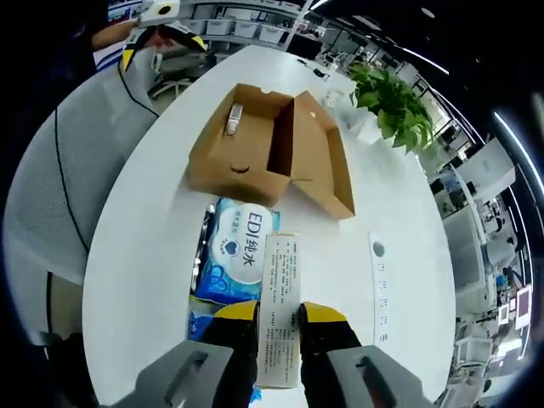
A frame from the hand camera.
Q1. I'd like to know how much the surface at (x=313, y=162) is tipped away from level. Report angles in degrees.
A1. Approximately 35 deg

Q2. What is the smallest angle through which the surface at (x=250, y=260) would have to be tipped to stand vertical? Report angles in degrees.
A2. Approximately 83 deg

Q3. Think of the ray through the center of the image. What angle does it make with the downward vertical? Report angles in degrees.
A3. Approximately 34 deg

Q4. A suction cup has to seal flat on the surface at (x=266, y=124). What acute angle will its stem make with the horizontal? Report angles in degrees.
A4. Approximately 89 deg

